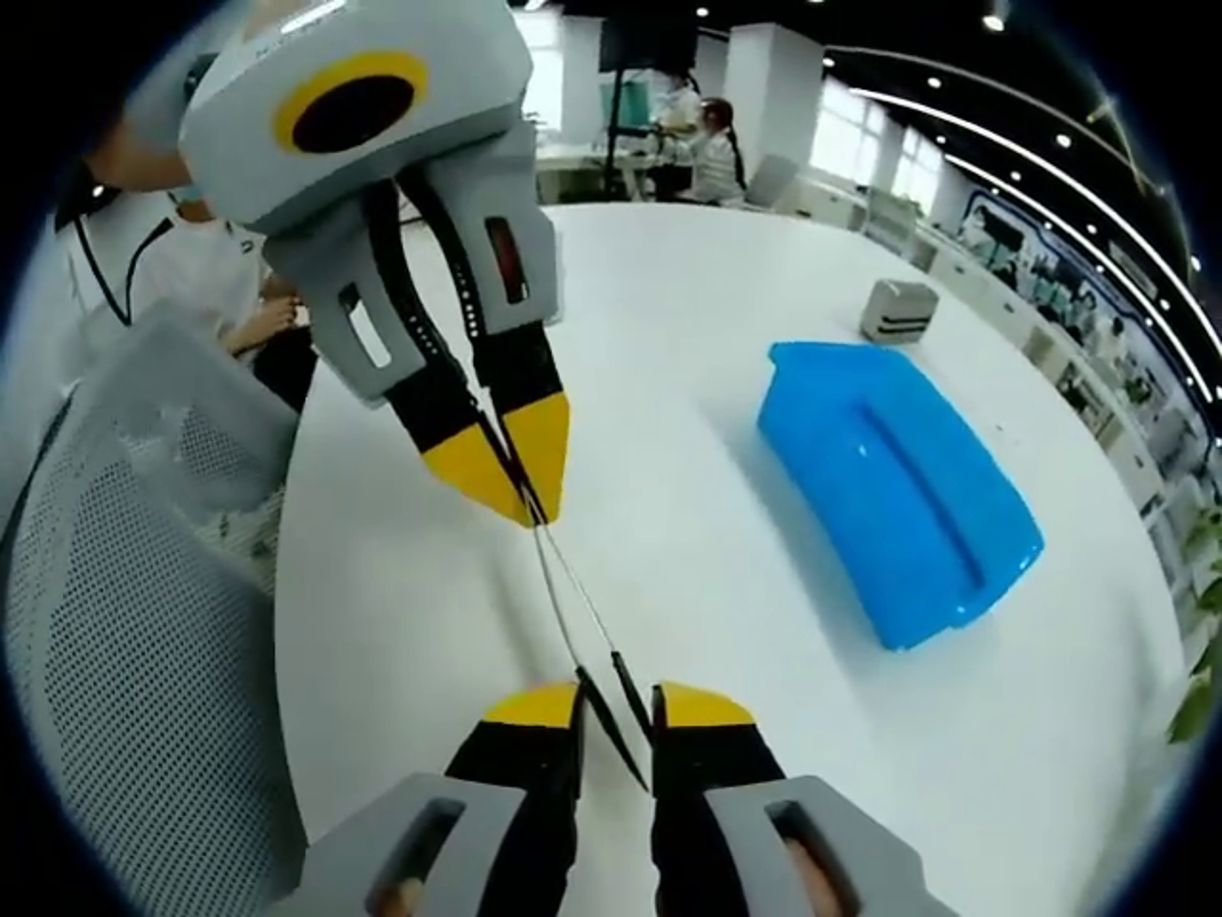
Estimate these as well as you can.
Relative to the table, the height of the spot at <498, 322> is 9.9 cm.
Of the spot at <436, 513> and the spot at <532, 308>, the spot at <436, 513> is lower.
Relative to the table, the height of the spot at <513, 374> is 8.5 cm.
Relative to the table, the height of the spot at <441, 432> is 7.3 cm.
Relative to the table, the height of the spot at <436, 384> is 8.6 cm.
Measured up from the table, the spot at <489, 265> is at 11.4 cm.
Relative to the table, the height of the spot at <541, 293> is 10.5 cm.
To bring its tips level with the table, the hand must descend 1.6 cm.
